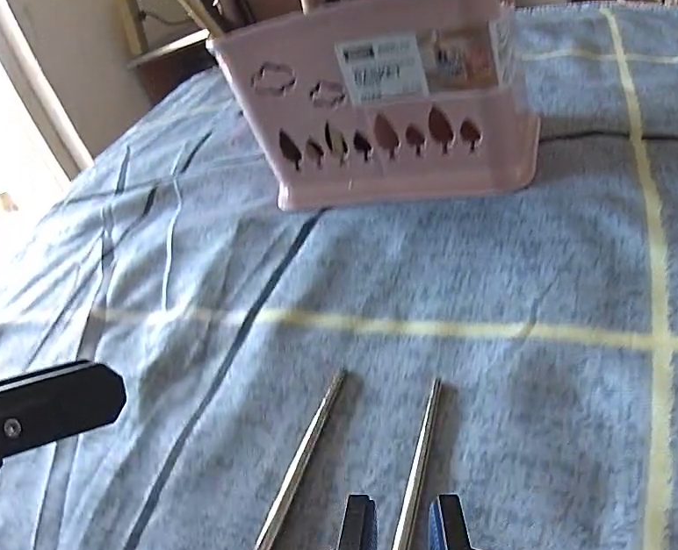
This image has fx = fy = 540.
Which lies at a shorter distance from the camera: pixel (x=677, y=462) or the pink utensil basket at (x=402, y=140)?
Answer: pixel (x=677, y=462)
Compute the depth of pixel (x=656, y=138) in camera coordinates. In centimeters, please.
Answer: 25.7 cm
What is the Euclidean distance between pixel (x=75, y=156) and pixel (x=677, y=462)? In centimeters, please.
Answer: 166.5 cm
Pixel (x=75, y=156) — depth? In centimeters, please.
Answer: 146.6 cm
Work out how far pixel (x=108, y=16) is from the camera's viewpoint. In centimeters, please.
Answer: 140.6 cm
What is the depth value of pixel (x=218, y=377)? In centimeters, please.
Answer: 22.3 cm
